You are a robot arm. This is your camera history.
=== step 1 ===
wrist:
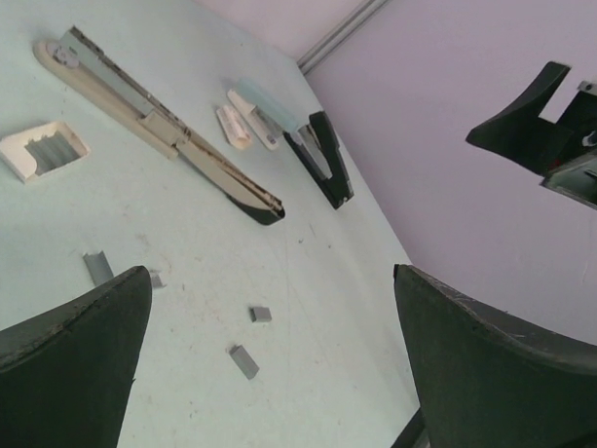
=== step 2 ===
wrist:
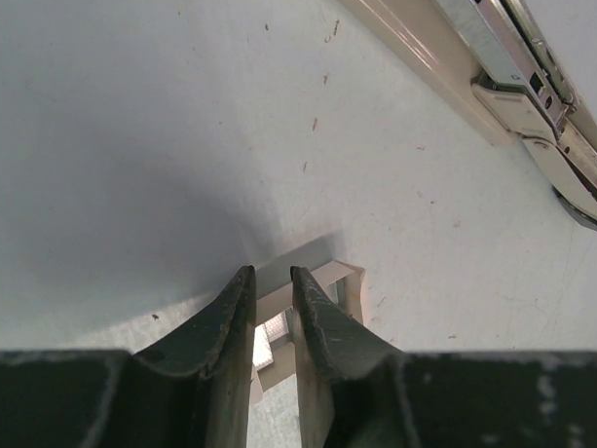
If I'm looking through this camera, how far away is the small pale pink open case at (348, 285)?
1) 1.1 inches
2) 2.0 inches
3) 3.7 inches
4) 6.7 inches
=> 4)
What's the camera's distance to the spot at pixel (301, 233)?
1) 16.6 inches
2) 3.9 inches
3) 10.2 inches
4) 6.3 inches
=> 4)
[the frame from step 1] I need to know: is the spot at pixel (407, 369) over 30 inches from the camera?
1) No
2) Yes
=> 1)
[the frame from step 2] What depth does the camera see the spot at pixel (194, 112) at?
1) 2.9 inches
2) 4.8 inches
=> 2)
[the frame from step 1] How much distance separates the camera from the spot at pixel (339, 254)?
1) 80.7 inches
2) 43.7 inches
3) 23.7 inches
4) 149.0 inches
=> 3)
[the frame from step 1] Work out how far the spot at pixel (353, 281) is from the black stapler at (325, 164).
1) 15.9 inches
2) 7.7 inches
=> 2)
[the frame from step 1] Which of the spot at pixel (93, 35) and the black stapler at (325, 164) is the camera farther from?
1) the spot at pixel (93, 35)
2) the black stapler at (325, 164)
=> 2)
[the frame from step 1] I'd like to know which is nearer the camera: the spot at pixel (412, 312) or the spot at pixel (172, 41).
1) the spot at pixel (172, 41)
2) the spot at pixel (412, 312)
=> 2)
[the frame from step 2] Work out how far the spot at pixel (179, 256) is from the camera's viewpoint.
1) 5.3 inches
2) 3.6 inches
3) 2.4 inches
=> 1)
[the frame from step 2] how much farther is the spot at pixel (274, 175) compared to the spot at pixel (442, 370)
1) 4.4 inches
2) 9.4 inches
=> 1)
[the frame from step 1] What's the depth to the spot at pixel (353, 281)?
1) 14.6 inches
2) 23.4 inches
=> 2)
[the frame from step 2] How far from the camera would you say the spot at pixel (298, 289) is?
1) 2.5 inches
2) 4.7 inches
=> 2)
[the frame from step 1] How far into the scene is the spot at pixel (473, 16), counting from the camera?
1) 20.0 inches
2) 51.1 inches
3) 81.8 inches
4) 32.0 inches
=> 4)
